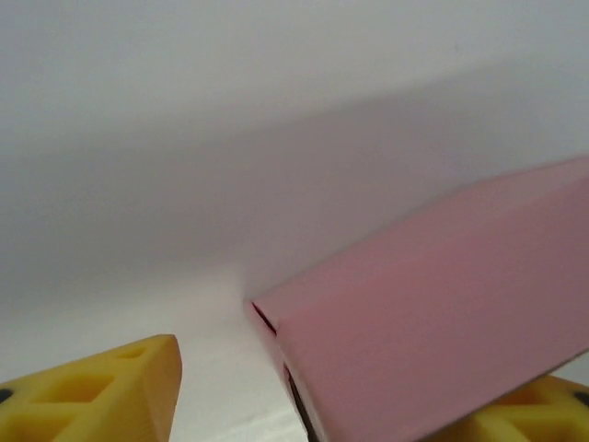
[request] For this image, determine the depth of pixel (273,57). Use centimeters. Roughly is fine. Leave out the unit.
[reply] 19
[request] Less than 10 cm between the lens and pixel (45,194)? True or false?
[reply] false
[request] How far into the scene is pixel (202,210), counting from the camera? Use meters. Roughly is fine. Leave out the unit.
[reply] 0.18
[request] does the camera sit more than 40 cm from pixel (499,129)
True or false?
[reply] false
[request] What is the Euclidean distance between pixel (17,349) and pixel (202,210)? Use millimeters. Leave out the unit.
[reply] 99
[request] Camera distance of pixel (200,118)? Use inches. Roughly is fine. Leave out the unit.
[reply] 7
